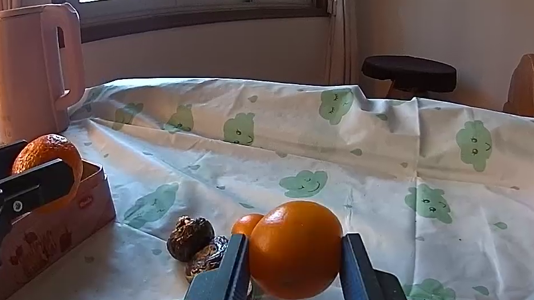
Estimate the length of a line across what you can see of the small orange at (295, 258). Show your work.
True size ≈ 3.4 cm
Endpoints: (295, 200), (295, 299)
Size in pixels = 299 − 200 = 99 px
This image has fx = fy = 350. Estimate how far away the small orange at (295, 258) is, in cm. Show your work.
Distance = focal length × true size / size in pixels = 350 × 3.4 / 99 = 12.0 cm
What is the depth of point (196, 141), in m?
0.42
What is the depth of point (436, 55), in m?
2.25
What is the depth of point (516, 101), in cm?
138.6
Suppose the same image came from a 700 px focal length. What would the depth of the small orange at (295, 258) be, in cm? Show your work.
Distance = focal length × true size / size in pixels = 700 × 3.4 / 99 = 24.0 cm
